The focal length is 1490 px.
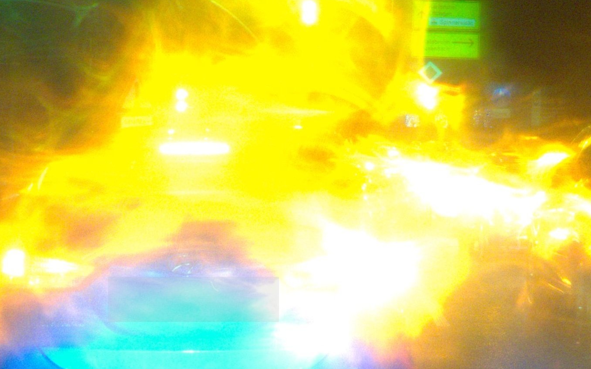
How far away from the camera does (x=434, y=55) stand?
4959cm

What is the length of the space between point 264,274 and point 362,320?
0.41 metres

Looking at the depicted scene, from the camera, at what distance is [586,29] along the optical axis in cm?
4525

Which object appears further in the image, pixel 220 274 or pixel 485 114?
pixel 485 114

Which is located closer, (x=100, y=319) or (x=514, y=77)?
(x=100, y=319)

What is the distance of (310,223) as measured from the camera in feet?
18.6

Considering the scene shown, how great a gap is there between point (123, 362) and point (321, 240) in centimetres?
87

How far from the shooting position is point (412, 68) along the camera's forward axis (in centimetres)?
4978

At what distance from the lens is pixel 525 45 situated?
162 ft

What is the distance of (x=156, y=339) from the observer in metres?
5.63

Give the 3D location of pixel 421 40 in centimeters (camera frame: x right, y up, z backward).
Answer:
(420, 479, -4962)

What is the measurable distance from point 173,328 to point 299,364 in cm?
49

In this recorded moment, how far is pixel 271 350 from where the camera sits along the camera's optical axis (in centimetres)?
562

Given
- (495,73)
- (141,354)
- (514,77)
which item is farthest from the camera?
(495,73)

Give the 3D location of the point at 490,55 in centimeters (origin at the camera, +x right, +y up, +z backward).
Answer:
(653, 430, -4963)

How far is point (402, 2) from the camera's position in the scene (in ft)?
163

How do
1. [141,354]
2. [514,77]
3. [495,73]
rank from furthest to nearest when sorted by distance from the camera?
[495,73]
[514,77]
[141,354]

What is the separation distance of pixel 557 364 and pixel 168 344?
4911 millimetres

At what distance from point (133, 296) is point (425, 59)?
44588 millimetres

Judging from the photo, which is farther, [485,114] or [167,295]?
[485,114]

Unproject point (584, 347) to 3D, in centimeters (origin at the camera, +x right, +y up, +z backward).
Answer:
(189, -106, -970)

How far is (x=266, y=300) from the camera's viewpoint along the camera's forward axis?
5.67 meters

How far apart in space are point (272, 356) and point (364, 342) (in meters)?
0.35
